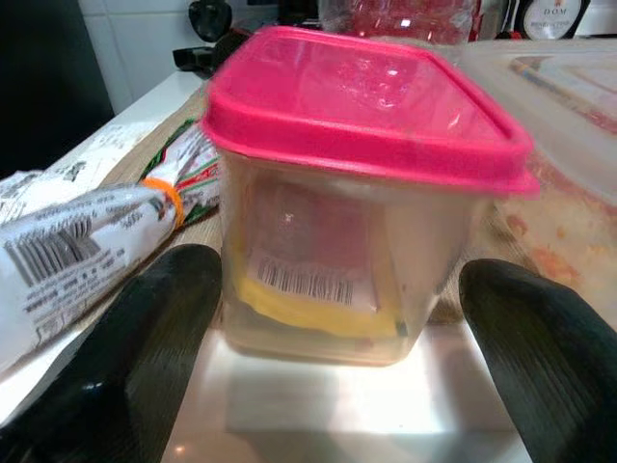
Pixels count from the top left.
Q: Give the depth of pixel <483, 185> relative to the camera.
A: Around 2.8 inches.
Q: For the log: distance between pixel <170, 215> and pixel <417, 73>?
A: Around 3.8 inches.
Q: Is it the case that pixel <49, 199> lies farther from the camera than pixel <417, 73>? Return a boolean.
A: True
